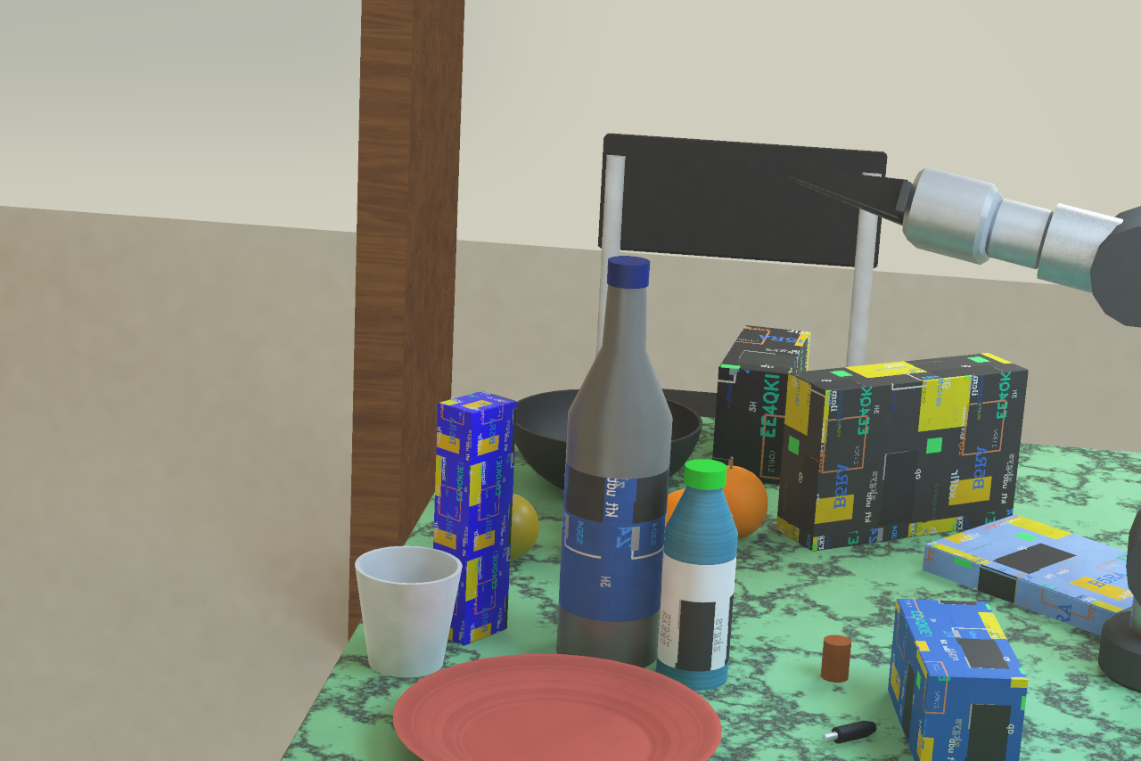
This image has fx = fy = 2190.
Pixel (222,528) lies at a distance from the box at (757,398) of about 7.1 ft.
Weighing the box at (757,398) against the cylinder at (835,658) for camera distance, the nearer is the cylinder.
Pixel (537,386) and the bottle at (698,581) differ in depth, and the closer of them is the bottle at (698,581).
